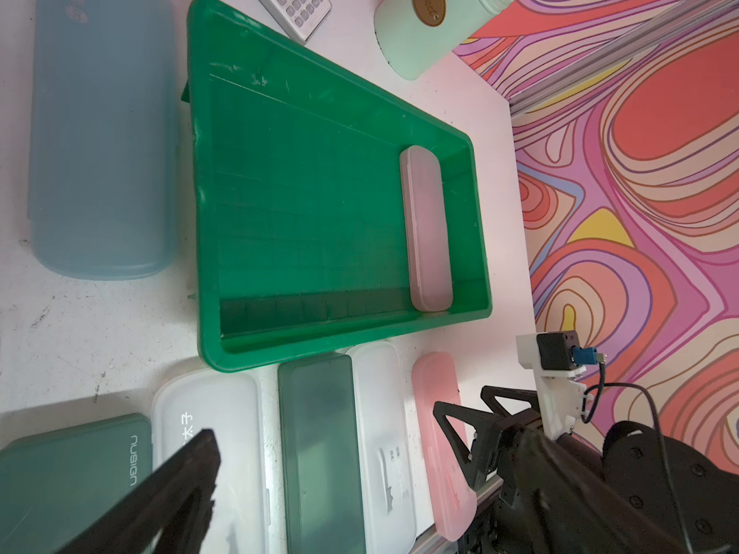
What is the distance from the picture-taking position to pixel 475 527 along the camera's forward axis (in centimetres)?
44.5

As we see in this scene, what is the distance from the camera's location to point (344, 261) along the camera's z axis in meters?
0.343

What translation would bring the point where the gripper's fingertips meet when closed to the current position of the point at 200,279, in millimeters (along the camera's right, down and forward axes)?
(-105, -48, 97)

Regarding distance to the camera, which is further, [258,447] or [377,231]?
[377,231]

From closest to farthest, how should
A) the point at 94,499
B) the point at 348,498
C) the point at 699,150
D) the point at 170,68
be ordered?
1. the point at 94,499
2. the point at 170,68
3. the point at 348,498
4. the point at 699,150

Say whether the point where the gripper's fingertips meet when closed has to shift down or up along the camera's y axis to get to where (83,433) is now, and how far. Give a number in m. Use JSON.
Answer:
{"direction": "down", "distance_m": 0.035}

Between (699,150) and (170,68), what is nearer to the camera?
(170,68)

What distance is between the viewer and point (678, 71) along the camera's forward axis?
565mm

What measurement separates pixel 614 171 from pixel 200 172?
0.761 metres

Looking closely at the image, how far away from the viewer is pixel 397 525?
346mm

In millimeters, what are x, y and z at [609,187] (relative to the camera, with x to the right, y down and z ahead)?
(494, -174, 640)

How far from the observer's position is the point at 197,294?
0.635 feet

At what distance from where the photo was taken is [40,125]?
0.184 metres

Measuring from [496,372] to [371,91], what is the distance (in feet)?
1.518

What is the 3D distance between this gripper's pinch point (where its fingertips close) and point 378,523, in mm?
302

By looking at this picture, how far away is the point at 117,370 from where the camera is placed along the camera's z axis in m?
0.207

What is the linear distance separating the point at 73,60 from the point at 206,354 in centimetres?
19.7

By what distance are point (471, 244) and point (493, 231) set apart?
18.2 cm

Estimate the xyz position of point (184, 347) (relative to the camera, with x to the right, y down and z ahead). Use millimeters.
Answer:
(-141, 50, 234)

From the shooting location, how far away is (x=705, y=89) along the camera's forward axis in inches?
21.22

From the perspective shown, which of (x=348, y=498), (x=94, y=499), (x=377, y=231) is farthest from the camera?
(x=377, y=231)

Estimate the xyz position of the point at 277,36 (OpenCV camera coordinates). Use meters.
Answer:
(-0.076, -0.185, 0.250)

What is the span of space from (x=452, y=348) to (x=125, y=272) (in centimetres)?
40.2

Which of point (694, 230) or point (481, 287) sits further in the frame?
point (694, 230)

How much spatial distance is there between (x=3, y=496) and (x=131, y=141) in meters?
0.201

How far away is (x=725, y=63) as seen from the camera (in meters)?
0.523

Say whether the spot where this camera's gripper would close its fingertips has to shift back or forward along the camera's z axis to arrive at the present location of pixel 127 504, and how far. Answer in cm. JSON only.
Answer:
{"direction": "back", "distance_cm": 2.9}
